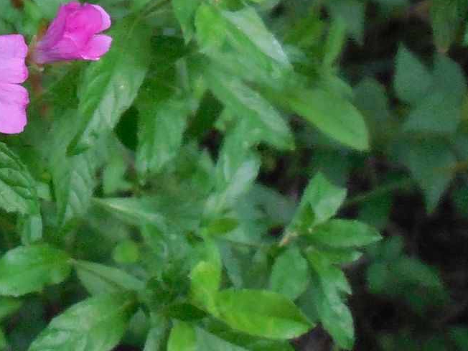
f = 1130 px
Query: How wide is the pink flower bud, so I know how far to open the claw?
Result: 0.8 cm
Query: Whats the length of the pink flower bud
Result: 1.3 cm
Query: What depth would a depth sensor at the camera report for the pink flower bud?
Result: 16.1 cm
